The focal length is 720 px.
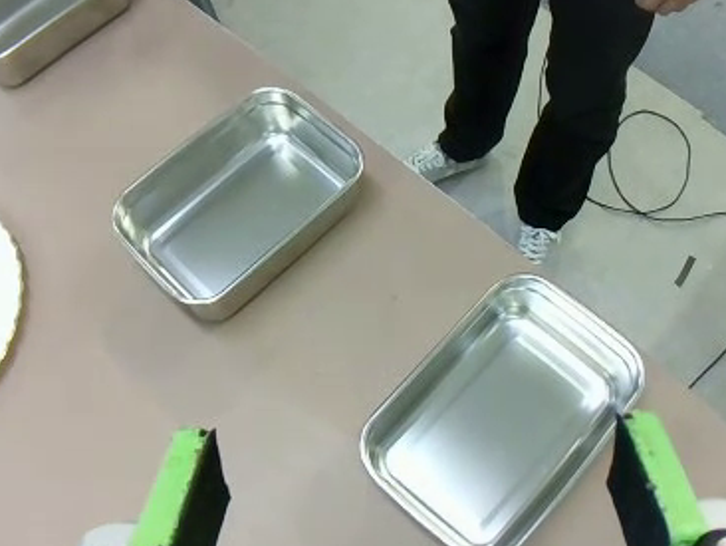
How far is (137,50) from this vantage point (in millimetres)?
689

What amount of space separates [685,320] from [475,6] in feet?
2.65

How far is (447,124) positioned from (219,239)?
0.98 m

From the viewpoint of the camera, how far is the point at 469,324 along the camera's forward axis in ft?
1.59

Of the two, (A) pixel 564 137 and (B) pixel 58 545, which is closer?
(B) pixel 58 545

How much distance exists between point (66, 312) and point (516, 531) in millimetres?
388

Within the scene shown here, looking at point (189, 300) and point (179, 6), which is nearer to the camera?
point (189, 300)

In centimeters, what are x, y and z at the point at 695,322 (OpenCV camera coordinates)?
(71.0, 11.2, 142.5)

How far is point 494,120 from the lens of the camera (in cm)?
140.8

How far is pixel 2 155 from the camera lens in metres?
0.64

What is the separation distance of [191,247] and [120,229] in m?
0.07

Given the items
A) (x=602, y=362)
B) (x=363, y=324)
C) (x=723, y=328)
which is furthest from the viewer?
(x=723, y=328)

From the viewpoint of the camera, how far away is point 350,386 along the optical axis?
527mm

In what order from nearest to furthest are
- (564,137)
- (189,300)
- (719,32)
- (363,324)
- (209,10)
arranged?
(189,300), (363,324), (564,137), (209,10), (719,32)

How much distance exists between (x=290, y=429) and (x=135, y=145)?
0.30 m

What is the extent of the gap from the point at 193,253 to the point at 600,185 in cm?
123.2

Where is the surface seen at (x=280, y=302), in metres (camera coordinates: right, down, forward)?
(-0.064, 0.023, 0.560)

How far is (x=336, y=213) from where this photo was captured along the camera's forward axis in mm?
569

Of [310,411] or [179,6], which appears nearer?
[310,411]

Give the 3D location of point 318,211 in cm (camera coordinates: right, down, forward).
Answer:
(-3.3, -4.6, 53.3)

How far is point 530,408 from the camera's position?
490 millimetres

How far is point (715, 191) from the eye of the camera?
1.56 metres

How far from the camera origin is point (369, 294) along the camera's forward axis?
56.1cm
